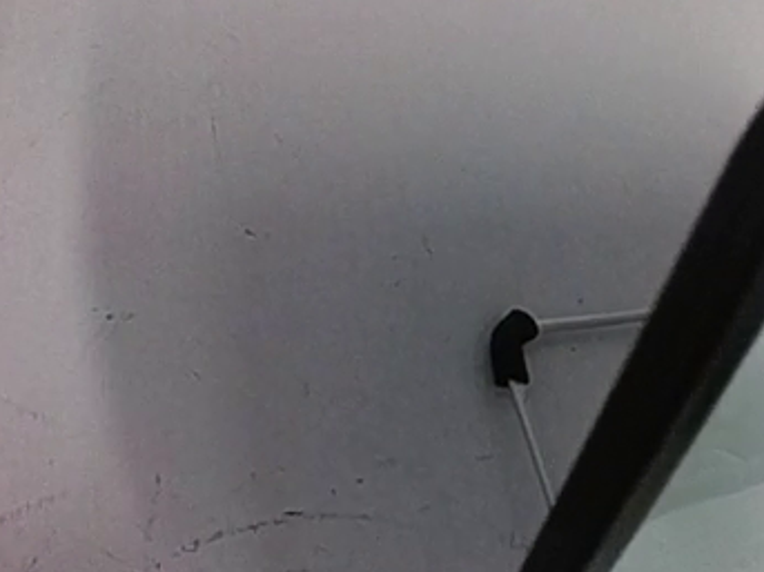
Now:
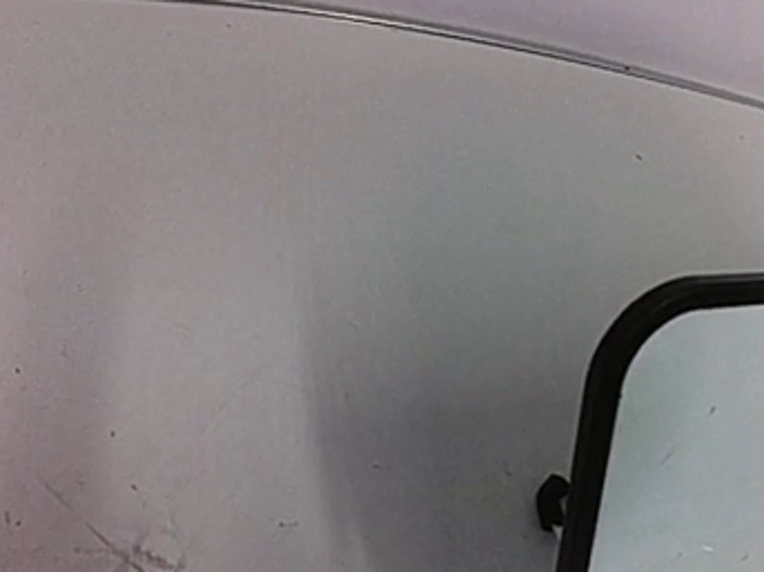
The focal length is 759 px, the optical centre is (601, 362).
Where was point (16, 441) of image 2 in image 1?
out of view
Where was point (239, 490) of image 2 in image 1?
[51, 266]
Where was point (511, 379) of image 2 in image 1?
[437, 125]
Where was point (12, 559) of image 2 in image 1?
out of view
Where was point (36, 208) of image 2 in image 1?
out of view
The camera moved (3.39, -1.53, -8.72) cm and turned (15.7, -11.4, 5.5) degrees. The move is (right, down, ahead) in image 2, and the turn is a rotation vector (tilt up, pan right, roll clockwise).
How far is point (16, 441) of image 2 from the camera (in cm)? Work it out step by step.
Same point in image 1: out of view, so can't triangulate
Estimated depth ≈ 23.6 cm
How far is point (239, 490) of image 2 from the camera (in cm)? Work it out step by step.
Same point in image 1: (51, 266)
Lens distortion: too large to triangulate
Estimated depth ≈ 27.2 cm
